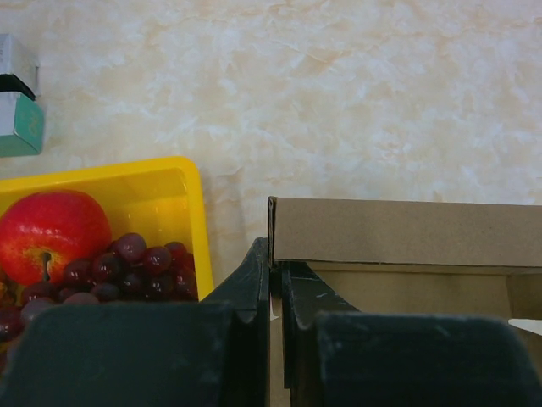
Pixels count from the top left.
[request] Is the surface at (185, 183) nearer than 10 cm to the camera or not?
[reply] no
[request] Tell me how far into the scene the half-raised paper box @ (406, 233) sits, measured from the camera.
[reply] 10.6 cm
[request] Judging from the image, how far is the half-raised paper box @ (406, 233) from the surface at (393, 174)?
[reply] 26.4 cm
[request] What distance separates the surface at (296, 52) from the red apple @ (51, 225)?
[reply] 31.1 cm
